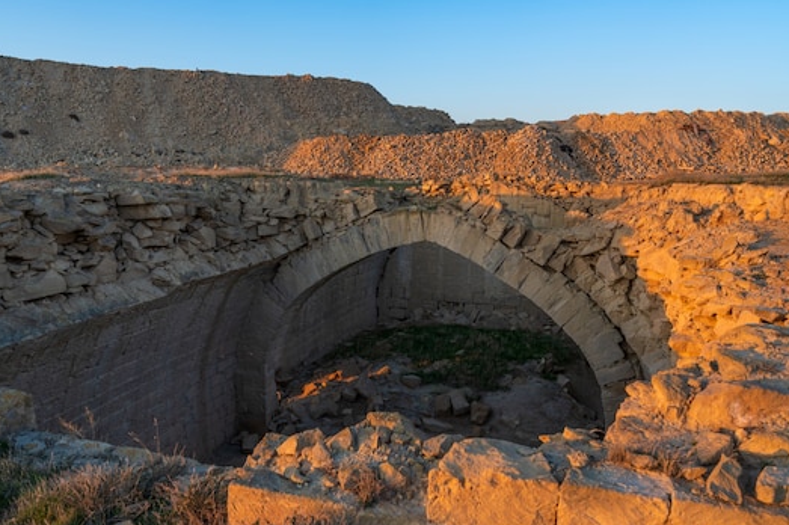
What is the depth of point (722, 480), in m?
2.318
